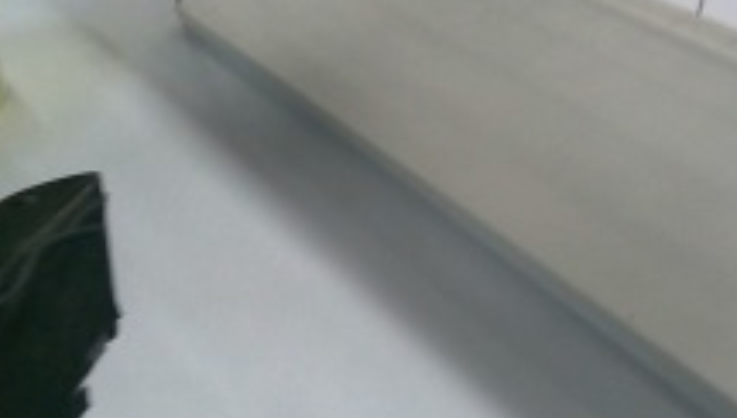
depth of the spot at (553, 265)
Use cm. 25 cm.
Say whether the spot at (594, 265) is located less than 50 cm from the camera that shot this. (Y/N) Y.
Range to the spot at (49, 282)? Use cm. 7 cm.
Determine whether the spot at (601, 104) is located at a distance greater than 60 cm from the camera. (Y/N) N.
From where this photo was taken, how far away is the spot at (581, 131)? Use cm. 29 cm.
